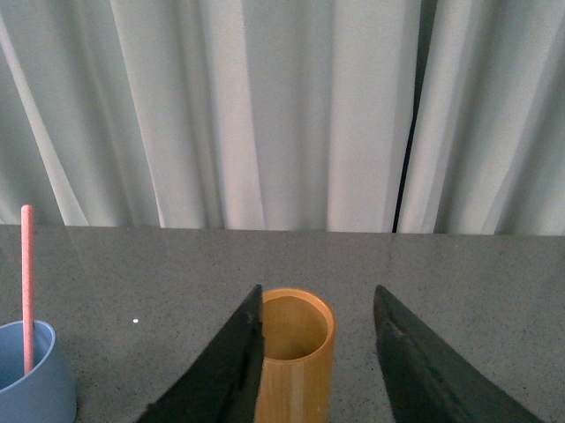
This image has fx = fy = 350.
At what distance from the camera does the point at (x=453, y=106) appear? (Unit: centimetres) 51.8 centimetres
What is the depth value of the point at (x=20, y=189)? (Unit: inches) 26.7 inches
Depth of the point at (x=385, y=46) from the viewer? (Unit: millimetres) 477 millimetres
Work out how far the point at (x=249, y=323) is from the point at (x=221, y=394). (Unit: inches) 0.8 inches
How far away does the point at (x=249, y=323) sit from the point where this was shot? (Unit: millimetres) 81 millimetres
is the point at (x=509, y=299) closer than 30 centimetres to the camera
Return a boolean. false
